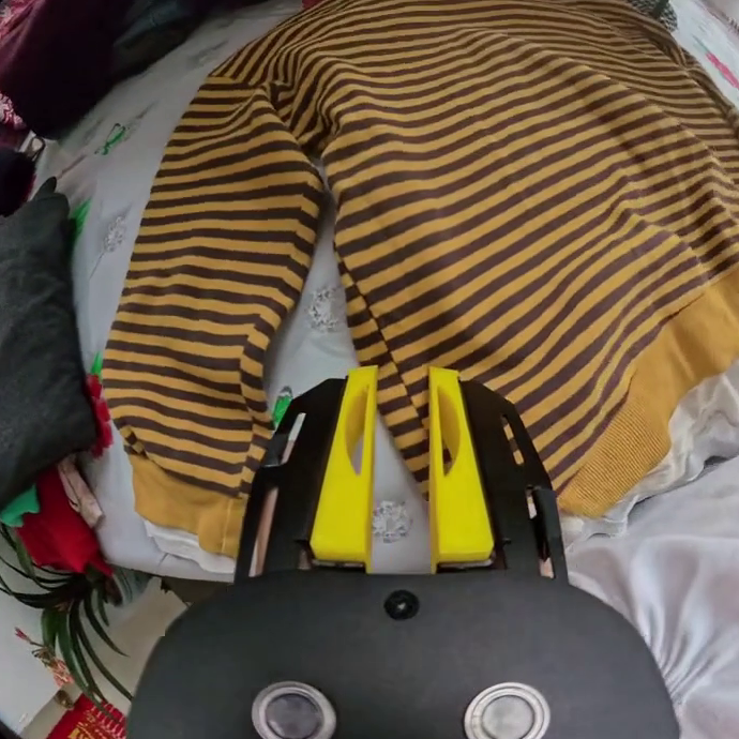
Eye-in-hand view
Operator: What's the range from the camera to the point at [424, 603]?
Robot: 4 cm, roughly.
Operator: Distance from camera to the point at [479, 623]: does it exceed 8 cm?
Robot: no
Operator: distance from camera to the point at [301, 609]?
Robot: Around 5 cm.
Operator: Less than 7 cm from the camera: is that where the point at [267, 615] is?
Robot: yes
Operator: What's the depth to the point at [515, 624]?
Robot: 4 cm.
